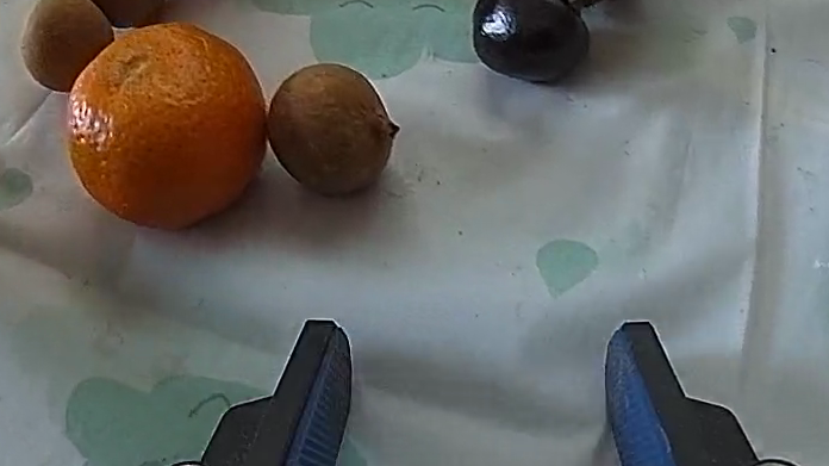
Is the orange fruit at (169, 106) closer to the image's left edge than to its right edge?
Yes.
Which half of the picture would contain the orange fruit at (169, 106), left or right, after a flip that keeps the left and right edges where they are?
Left.
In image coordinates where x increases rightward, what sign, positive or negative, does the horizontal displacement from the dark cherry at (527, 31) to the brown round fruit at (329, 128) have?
Negative.
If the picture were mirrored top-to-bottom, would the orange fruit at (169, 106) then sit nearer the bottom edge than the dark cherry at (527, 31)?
No.
